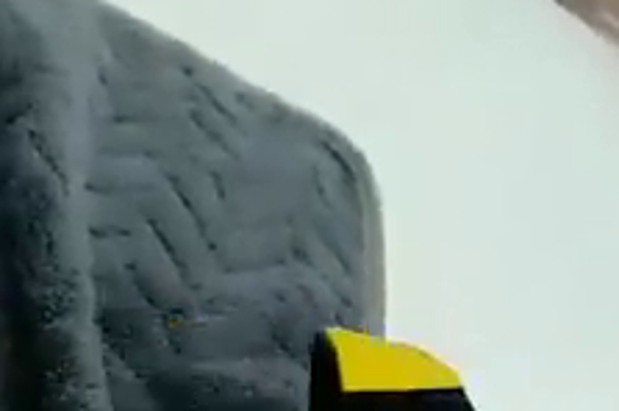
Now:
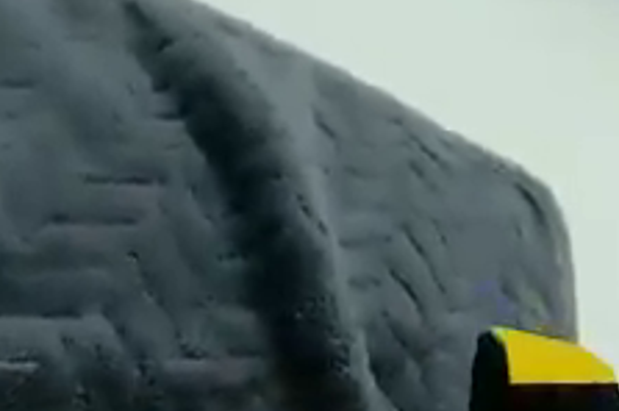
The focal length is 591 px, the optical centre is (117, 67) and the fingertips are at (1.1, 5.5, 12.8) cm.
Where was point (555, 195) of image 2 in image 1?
[365, 156]
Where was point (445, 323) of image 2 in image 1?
[215, 283]
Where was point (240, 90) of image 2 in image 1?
[2, 32]
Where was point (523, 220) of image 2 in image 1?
[326, 178]
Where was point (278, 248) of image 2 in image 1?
[12, 191]
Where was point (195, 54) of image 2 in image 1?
out of view
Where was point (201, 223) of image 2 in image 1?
out of view
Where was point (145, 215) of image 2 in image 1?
out of view
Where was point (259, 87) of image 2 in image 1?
[29, 31]
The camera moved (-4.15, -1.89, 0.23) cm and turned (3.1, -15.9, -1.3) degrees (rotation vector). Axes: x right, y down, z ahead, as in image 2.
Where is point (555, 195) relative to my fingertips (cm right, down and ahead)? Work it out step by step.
Same point in image 1: (365, 156)
Lens distortion: too large to triangulate
Estimated depth ≈ 22.0 cm
Right of the camera ≈ 20.9 cm
Down from the camera ≈ 6.1 cm
From the fingertips = (right, down, depth) − fingertips = (20.9, 6.1, 22.0) − (1.1, 5.5, 12.8) = (19.8, 0.6, 9.2) cm
Between the fingers? no
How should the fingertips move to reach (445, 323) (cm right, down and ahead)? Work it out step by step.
Same point in image 1: (215, 283)
Lens distortion: too large to triangulate
Estimated depth ≈ 14.9 cm
Right of the camera ≈ 10.1 cm
Down from the camera ≈ 7.9 cm
From the fingertips = (right, down, depth) − fingertips = (10.1, 7.9, 14.9) − (1.1, 5.5, 12.8) = (9.0, 2.4, 2.1) cm
Between the fingers? no
